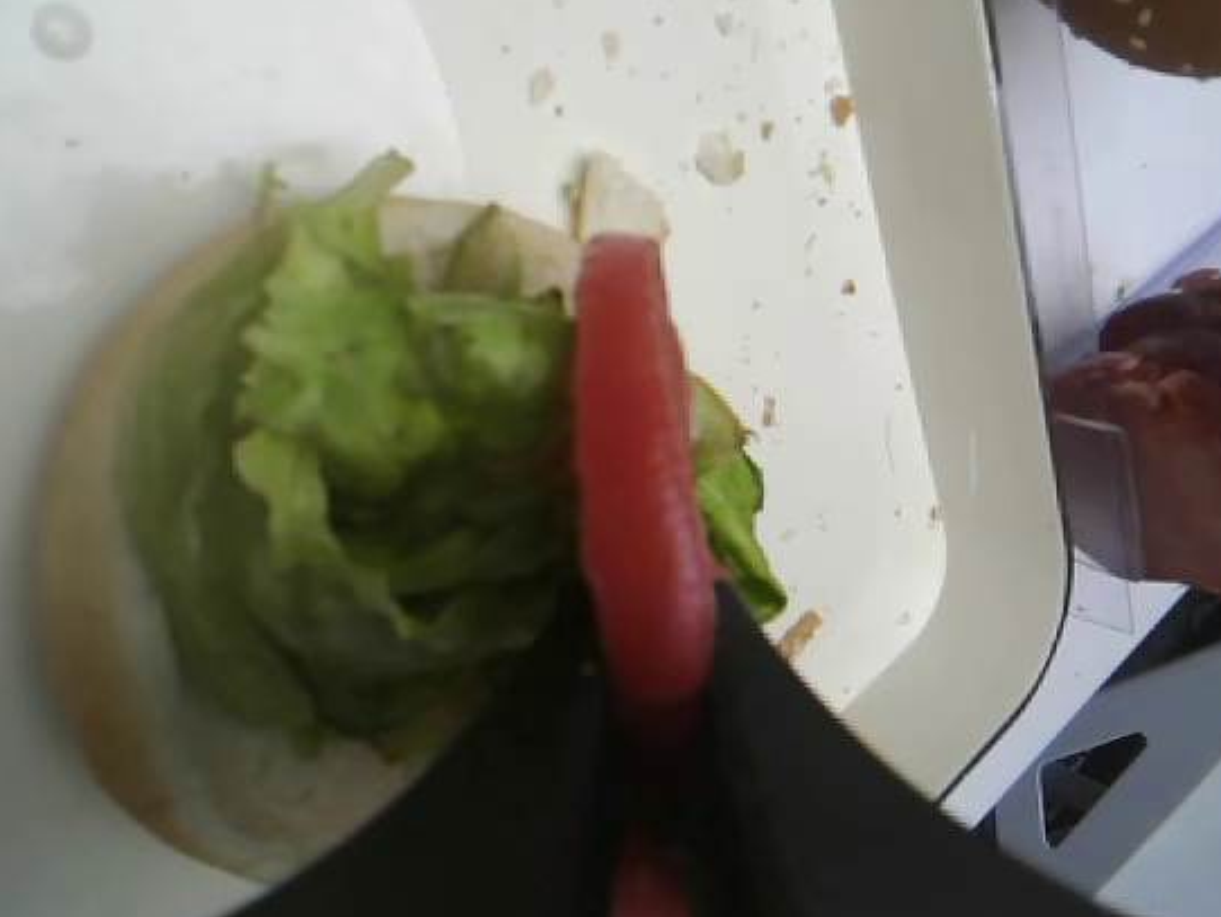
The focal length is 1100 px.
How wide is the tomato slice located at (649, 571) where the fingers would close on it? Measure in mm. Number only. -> 10
